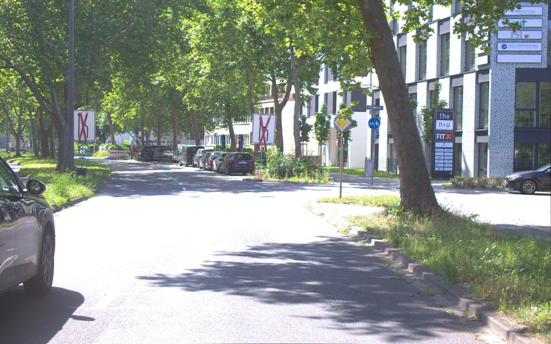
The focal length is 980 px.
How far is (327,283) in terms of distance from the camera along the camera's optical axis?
465 inches

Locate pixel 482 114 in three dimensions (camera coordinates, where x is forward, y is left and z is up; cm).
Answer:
(5864, -1246, 318)

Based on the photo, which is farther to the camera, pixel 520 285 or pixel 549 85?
pixel 549 85

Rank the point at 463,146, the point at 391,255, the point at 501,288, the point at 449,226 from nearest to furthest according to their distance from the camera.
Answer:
the point at 501,288 < the point at 391,255 < the point at 449,226 < the point at 463,146

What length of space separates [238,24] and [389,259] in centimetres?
4561

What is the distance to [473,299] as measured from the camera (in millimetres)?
9983

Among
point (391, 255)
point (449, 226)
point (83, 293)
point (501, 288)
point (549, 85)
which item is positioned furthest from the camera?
point (549, 85)

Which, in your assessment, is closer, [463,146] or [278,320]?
[278,320]

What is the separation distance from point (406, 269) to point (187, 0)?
37366 mm

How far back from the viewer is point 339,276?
12.5m

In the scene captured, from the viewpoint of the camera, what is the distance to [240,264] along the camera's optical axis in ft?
45.3

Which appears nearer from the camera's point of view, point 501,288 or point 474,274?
point 501,288

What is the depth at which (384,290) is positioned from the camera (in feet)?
36.7

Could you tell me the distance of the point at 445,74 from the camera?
6479 cm

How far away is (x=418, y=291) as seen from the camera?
11.2m

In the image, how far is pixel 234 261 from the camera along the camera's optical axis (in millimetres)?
14420

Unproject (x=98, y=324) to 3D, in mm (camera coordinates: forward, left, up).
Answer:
(8988, 1604, -1416)

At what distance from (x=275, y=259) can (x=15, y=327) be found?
242 inches

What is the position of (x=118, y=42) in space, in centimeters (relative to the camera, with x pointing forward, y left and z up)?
(5286, 833, 673)

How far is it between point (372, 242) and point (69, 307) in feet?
26.8

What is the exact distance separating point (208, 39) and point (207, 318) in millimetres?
51326

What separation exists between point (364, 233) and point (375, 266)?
17.7ft

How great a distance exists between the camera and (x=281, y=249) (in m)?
16.0
